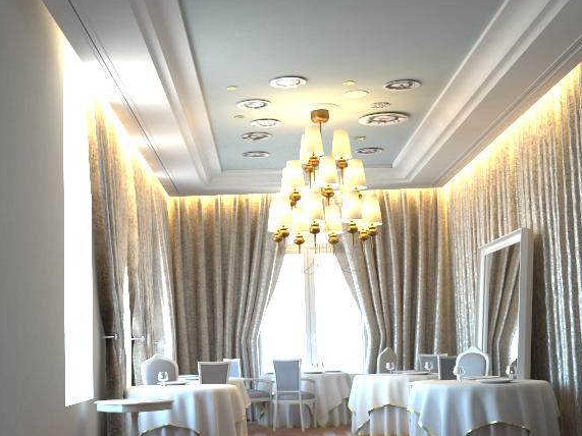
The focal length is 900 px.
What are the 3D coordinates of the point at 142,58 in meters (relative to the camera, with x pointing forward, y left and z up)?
(8.63, 1.43, 1.53)

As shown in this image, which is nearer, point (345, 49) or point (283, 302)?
point (345, 49)

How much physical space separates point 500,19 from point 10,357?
541 centimetres

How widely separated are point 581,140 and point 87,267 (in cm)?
543

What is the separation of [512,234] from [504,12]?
3761mm

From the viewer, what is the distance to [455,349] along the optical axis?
16.4m

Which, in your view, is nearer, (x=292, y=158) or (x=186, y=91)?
(x=186, y=91)

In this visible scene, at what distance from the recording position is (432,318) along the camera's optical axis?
1649 centimetres

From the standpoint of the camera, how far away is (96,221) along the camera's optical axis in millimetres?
9992

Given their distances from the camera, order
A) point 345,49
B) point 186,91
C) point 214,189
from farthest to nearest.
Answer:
1. point 214,189
2. point 186,91
3. point 345,49

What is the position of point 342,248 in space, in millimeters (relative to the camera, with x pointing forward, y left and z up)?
(16590, -935, -551)

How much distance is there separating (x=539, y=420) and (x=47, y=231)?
5515 mm

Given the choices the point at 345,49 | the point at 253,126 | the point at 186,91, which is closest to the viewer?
the point at 345,49

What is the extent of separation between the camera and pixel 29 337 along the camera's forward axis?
7.12 meters

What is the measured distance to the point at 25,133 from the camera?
7.27m

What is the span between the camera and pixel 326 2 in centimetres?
818

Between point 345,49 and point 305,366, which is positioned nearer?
point 345,49

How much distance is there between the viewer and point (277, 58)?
9.67 m

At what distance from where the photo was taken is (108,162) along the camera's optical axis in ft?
33.7

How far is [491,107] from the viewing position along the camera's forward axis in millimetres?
11086

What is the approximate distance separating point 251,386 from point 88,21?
970cm

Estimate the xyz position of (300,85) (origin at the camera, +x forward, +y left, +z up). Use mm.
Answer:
(10607, -98, 1542)

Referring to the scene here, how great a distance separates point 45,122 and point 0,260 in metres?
1.93
